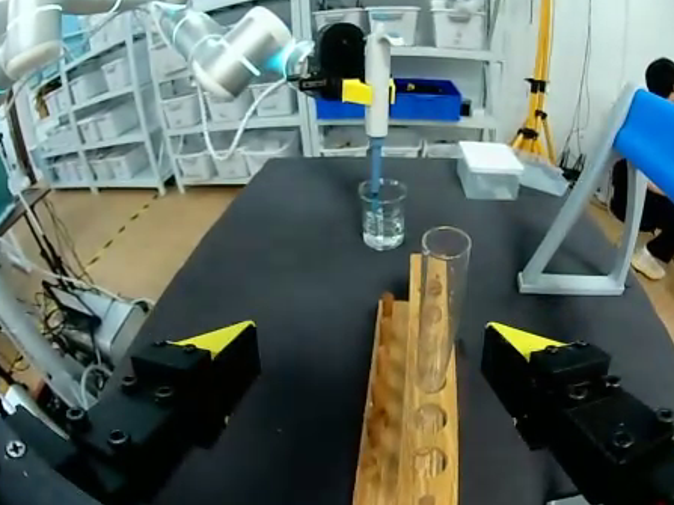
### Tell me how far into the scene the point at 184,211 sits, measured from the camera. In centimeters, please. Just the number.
212.8

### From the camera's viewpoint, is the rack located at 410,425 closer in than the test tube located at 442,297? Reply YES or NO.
NO

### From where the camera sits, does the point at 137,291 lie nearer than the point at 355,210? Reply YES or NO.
NO

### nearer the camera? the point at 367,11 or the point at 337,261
point at 337,261

